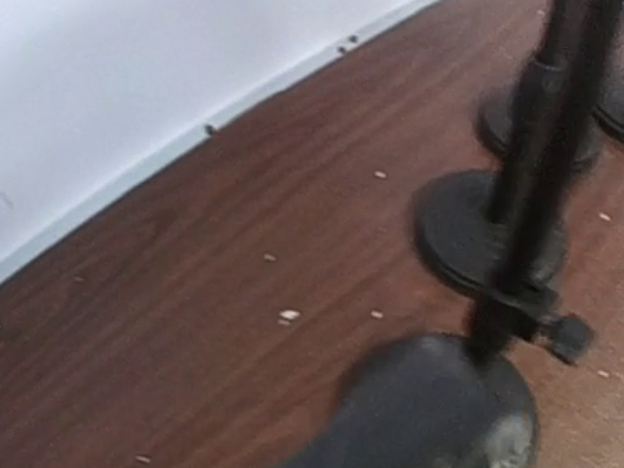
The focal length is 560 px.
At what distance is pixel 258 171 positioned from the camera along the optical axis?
434 mm

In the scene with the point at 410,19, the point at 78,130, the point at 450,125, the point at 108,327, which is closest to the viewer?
the point at 108,327

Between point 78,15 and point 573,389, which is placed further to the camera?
point 78,15

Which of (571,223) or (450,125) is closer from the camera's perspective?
(571,223)

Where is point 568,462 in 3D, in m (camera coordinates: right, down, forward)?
(0.150, 0.127, 0.281)

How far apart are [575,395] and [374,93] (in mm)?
306

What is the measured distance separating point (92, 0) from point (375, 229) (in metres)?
0.26

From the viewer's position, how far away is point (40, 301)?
366 millimetres

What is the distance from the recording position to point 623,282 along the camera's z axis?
1.163ft

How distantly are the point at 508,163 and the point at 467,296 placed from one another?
0.295 feet

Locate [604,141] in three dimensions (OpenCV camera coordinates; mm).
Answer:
(258, -83, 444)

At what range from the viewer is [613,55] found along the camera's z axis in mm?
112

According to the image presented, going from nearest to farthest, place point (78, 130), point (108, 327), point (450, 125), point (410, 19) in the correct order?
point (108, 327), point (78, 130), point (450, 125), point (410, 19)

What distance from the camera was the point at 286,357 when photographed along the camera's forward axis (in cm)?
33.2

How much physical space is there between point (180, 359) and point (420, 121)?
0.28 meters

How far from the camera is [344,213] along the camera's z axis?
1.324 feet

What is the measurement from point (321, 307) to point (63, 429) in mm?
180

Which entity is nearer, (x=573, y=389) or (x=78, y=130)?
(x=573, y=389)

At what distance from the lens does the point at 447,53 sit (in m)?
0.53

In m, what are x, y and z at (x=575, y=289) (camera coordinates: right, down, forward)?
(0.180, 0.035, 0.353)

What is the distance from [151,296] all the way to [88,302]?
4.7 centimetres

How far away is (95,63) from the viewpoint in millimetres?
387

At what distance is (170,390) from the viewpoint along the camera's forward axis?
320 mm
